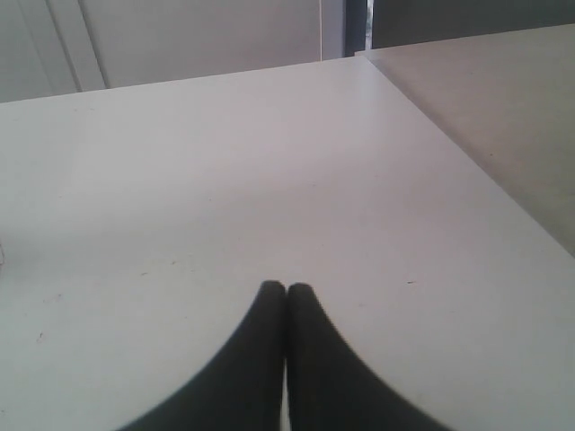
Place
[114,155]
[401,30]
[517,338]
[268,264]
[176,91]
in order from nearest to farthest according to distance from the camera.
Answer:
[517,338], [268,264], [114,155], [176,91], [401,30]

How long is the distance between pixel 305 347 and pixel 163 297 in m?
0.291

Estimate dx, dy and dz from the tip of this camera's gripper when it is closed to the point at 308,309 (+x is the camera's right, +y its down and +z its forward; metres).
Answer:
(0.006, -0.007, -0.020)

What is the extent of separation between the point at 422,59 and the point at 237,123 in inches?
13.33

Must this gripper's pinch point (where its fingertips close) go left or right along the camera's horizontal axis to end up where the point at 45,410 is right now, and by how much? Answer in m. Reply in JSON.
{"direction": "left", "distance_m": 0.153}

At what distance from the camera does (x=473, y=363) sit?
28.0cm

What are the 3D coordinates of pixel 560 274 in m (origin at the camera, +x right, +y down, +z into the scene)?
(0.203, 0.057, 0.332)

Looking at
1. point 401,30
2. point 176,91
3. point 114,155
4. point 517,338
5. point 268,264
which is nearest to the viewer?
point 517,338

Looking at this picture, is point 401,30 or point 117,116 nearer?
point 117,116

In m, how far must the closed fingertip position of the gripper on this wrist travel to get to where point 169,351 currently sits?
0.219

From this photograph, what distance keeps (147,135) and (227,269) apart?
0.920ft

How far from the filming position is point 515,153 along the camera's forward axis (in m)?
0.477

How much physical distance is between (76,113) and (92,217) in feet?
0.914

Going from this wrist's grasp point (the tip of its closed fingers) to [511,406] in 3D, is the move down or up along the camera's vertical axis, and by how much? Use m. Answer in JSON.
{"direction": "down", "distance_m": 0.088}

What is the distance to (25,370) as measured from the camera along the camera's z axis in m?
0.310

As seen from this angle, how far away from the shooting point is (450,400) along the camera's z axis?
26.2 cm

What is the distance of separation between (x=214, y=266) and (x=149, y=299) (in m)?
0.057

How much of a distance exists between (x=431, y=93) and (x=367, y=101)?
95 mm

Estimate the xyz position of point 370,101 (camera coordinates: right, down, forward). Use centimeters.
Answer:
(11.4, -13.0, 60.1)

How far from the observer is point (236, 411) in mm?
63

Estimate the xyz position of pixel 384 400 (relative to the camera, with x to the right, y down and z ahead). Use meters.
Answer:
(0.015, 0.030, 0.066)

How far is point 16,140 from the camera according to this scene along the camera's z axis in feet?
1.976

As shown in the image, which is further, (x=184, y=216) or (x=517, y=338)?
(x=184, y=216)

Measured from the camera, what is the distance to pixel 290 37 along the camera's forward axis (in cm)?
100.1

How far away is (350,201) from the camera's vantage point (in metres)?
0.426

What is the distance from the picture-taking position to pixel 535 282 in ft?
1.076

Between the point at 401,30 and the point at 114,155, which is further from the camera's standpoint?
the point at 401,30
